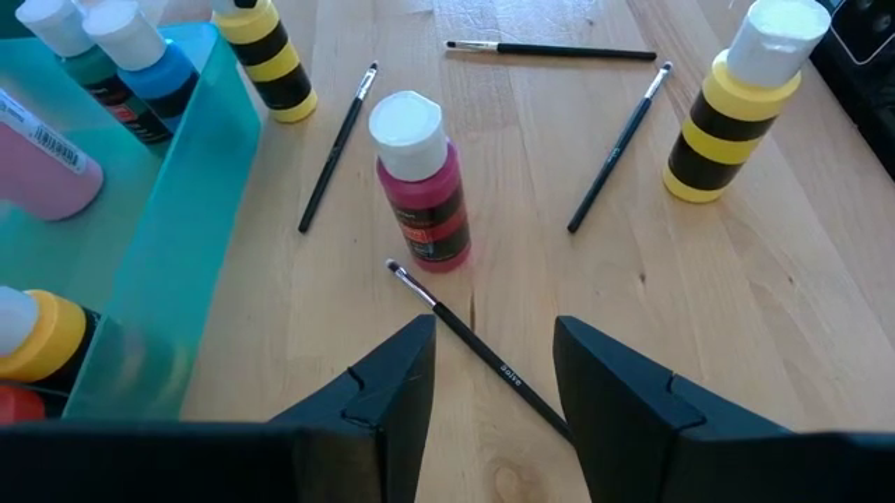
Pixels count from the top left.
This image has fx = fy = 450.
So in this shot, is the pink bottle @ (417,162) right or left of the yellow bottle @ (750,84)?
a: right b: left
b
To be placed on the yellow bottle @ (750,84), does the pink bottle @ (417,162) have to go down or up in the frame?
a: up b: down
a
